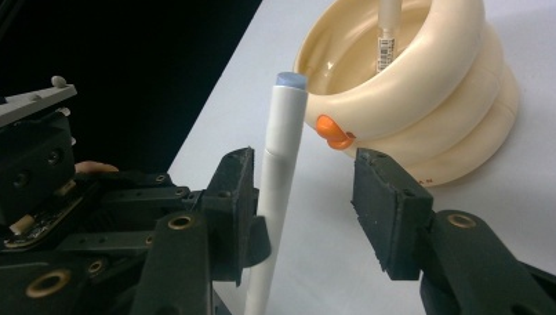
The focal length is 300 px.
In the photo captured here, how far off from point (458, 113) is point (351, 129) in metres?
0.049

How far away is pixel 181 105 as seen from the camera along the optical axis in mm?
1088

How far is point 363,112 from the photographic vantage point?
131mm

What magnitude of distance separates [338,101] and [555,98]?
0.410 ft

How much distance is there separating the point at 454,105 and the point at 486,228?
0.281 ft

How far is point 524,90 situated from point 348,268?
15.4 centimetres

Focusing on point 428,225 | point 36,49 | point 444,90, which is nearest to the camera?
point 428,225

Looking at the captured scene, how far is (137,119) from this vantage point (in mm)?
1014

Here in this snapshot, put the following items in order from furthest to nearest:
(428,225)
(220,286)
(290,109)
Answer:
(220,286), (290,109), (428,225)

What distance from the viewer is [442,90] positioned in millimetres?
123

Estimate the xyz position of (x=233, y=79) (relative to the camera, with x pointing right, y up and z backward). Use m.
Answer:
(-0.072, 0.127, -0.486)

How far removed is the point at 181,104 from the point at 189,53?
18.3 centimetres

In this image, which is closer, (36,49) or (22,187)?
(22,187)

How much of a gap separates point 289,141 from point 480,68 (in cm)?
9.7

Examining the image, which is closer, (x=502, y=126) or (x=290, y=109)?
(x=290, y=109)

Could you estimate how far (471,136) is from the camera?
151 mm

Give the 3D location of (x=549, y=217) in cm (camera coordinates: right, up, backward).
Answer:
(13.0, -2.9, -14.3)

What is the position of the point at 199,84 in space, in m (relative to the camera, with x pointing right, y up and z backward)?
(-0.291, 0.268, -1.106)

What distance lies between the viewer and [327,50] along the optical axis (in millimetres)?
191

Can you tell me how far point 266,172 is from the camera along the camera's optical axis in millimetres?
114

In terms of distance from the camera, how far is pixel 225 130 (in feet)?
1.414

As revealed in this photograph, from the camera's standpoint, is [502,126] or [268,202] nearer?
[268,202]

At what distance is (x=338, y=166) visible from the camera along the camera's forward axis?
0.252 meters
